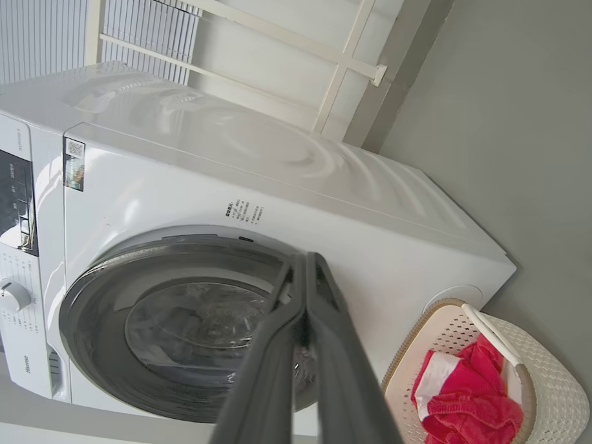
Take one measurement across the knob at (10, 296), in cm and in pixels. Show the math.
Real span ≈ 5.9 cm
Endpoints: (0, 281), (20, 310)
Span in pixels = √((20 - 0)² + (310 - 281)²) = 35 px
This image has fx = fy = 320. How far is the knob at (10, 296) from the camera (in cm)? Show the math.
Depth = focal length · real span / span in pixels = 320 · 5.9 / 35 = 53.9 cm
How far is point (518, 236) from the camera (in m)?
0.599
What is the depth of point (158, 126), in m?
0.518
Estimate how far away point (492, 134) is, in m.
0.734
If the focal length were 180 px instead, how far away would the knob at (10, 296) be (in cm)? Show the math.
Depth = focal length · real span / span in pixels = 180 · 5.9 / 35 = 30.3 cm
